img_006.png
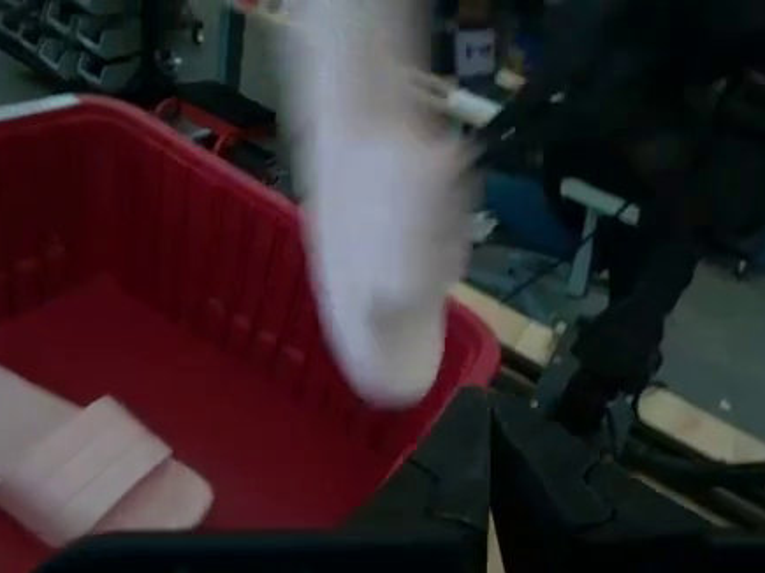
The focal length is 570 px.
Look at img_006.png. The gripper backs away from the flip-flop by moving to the right.
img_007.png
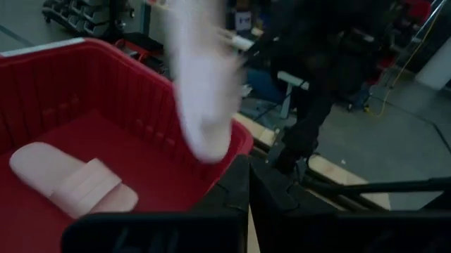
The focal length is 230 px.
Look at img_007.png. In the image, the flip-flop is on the left.
